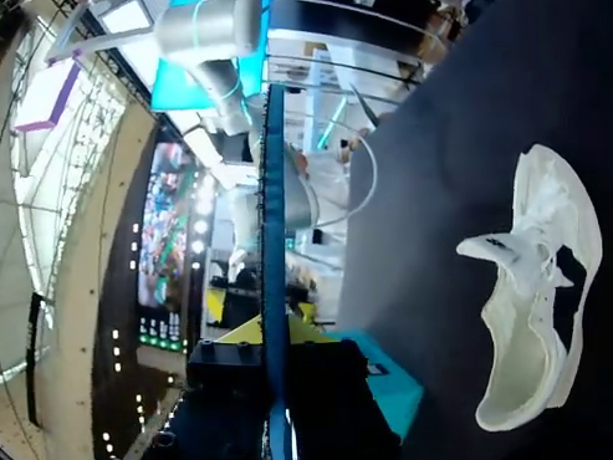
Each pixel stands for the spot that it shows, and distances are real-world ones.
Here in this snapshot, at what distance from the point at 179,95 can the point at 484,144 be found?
142.6 centimetres

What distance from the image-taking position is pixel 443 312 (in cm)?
41.5

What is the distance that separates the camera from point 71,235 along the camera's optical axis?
12.185ft

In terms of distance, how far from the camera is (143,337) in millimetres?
5613

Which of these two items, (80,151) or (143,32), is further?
(80,151)

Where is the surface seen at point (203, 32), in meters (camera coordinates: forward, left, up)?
(0.307, 0.155, 0.313)

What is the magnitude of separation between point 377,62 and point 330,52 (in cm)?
59.6

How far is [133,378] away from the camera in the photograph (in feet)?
17.27

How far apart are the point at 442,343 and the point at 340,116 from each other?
4.29 m

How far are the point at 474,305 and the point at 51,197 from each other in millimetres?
5759

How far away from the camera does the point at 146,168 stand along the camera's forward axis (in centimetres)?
564.7

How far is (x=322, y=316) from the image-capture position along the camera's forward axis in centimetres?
254.8

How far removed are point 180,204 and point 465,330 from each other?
6.59 m

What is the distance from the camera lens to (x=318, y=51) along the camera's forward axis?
87.05 inches

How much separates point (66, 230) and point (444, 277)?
19.105 ft

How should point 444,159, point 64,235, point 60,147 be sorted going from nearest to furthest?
point 444,159 → point 60,147 → point 64,235

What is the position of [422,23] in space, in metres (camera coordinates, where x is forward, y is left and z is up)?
(1.434, -0.971, 1.577)

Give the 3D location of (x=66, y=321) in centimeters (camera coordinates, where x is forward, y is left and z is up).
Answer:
(350.8, 488.7, -204.8)

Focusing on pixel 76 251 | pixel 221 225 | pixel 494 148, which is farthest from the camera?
pixel 221 225

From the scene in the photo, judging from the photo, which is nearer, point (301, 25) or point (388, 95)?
point (301, 25)

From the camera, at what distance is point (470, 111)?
0.36 m

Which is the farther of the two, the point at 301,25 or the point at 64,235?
the point at 64,235

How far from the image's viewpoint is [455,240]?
0.41m
